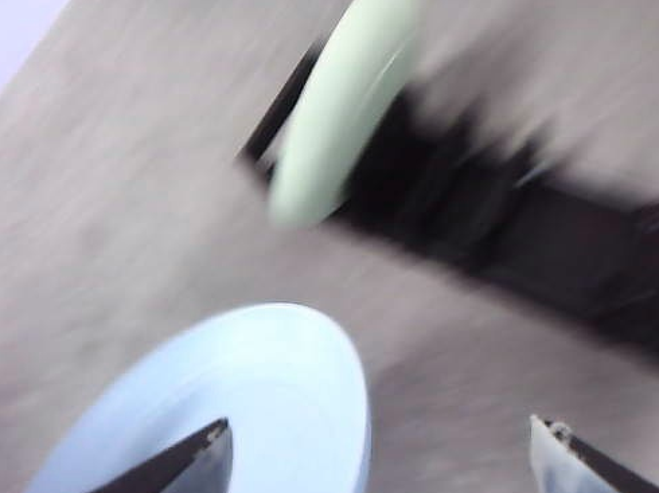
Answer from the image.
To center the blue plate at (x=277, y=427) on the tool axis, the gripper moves 0.06m left and 0.09m down.
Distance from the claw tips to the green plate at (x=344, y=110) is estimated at 0.32m.
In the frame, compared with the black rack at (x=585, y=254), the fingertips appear lower.
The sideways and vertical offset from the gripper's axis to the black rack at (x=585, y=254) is 0.15m right and 0.05m down.
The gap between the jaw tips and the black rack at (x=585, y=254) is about 0.38m.
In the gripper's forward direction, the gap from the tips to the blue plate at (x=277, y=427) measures 0.14m.
